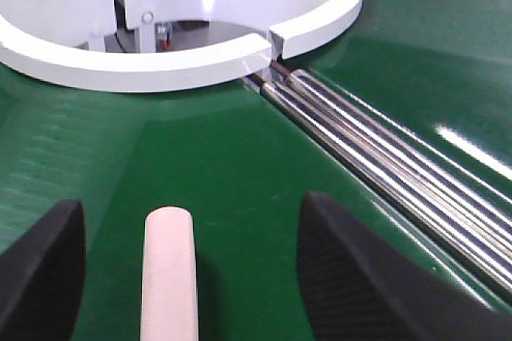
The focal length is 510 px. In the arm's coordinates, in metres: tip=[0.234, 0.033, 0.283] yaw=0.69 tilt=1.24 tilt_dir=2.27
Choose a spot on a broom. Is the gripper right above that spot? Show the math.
Broom: pixel (169, 289)
Spot straight below the gripper: below the picture
Gap right in the picture ≈ -0.012 m
Gap up in the picture ≈ 0.119 m
Picture right, in the arm's axes = (cos(yaw), sin(yaw)) = (cos(0.69), sin(0.69)) = (0.771, 0.637)
Picture up, in the arm's axes = (-sin(yaw), cos(yaw)) = (-0.637, 0.771)
Move = gap right · picture right + gap up · picture up = -0.012 · (0.771, 0.637) + 0.119 · (-0.637, 0.771) = (-0.085, 0.084) m
Target = tip + move = (0.234, 0.033) + (-0.085, 0.084) = (0.149, 0.117) m
Distance to move = √((-0.085)² + 0.084²) = 0.120 m
Lined up (within 0.02 m)? 0.120 ≥ 0.02, so no
